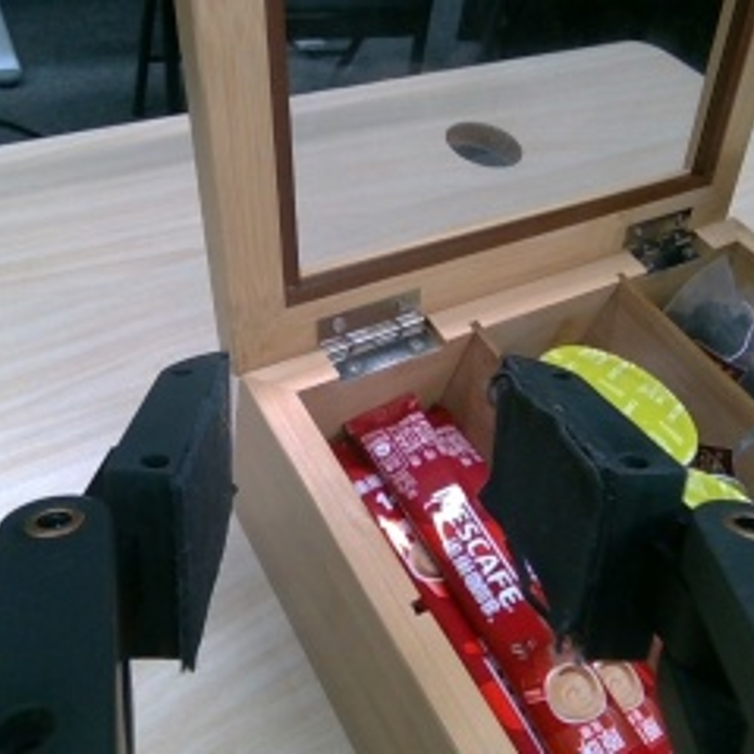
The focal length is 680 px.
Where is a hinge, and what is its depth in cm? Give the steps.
Pixel: (375, 337)
Opposite edges: (367, 304), (387, 367)
Size in pixels = √((387 − 367)² + (367 − 304)²) = 66 px
Actual size ≈ 2.1 cm
Distance from the camera = focal length × actual size / size in pixels = 680 × 2.1 / 66 = 21.6 cm
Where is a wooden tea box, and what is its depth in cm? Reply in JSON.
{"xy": [438, 208], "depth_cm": 22.2}
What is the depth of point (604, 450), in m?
0.078
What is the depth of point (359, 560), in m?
0.167
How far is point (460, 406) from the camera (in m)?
0.239
